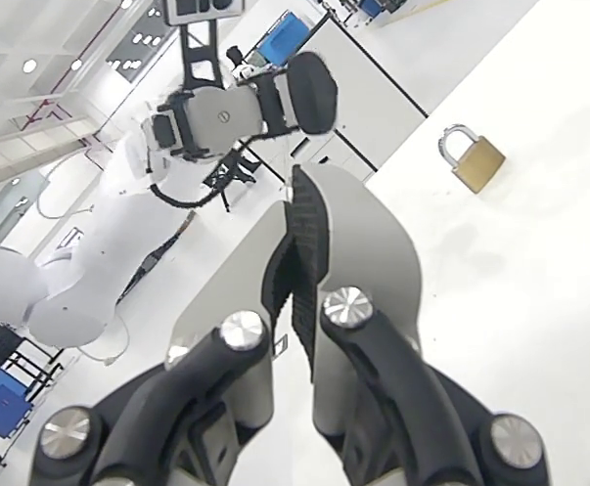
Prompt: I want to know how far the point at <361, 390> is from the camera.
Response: Approximately 88mm

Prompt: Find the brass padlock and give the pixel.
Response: <474, 160>

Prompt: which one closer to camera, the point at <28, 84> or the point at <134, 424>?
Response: The point at <134, 424>

